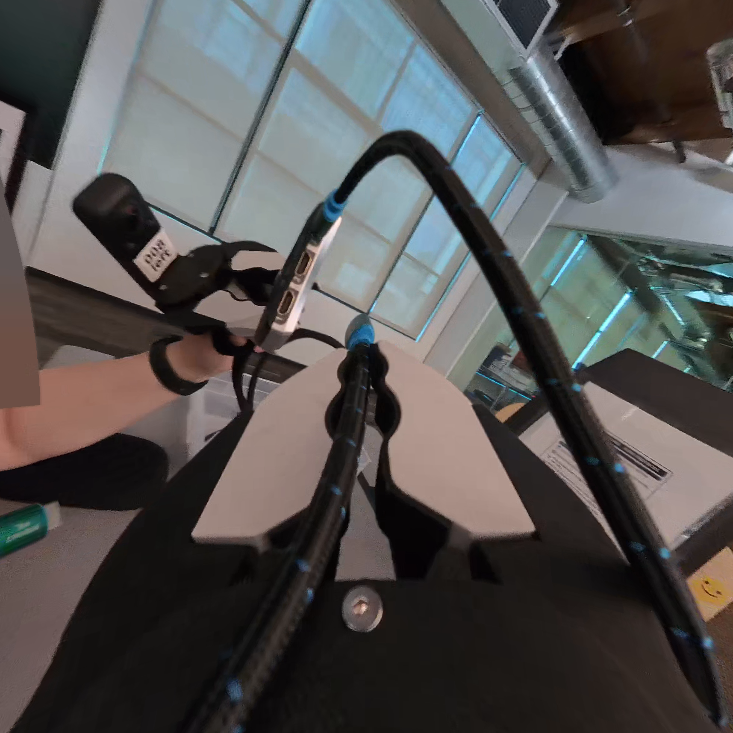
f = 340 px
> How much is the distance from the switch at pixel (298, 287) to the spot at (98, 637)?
The 3D distance between the switch at pixel (298, 287) and the spot at (98, 637) comes to 18 cm.
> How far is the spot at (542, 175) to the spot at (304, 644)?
The straight-line distance between the spot at (542, 175) and the spot at (304, 644) is 432 cm.
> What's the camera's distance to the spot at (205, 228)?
Relative to the camera, the spot at (205, 228) sits at a depth of 260 cm.
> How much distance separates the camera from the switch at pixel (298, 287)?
The distance between the lens and the switch at pixel (298, 287) is 21 cm.
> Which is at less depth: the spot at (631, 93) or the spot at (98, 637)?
For the spot at (631, 93) versus the spot at (98, 637), closer to the camera is the spot at (98, 637).
